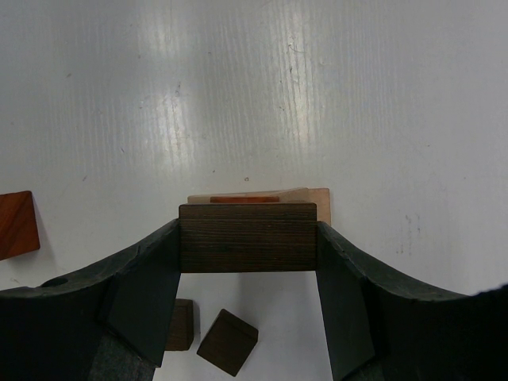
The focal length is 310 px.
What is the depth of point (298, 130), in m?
0.208
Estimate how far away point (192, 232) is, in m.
0.136
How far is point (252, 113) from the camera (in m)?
0.209
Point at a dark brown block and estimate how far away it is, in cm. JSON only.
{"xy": [248, 235], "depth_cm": 13.6}
